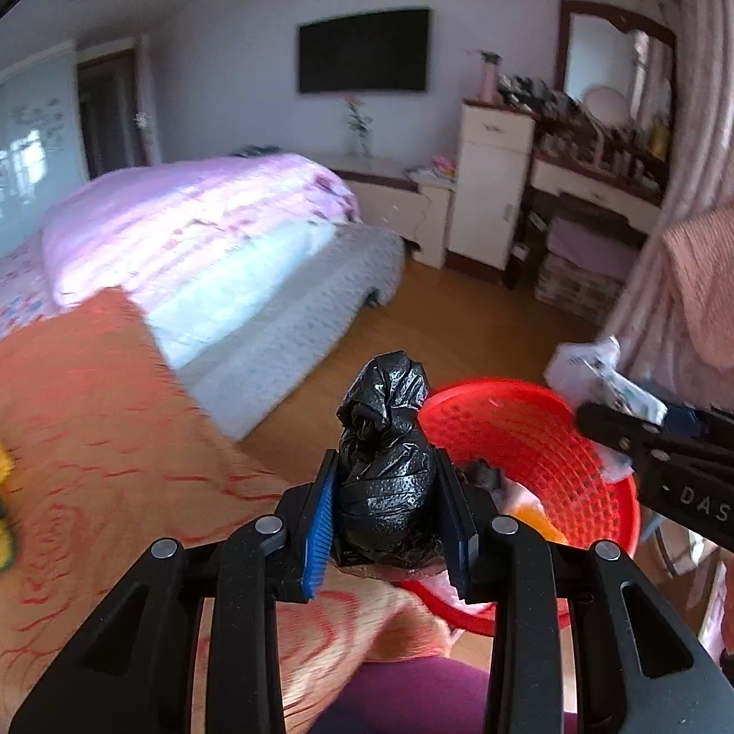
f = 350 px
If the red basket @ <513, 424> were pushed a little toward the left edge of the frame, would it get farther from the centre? No.
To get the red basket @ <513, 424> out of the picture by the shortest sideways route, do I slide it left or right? Right.
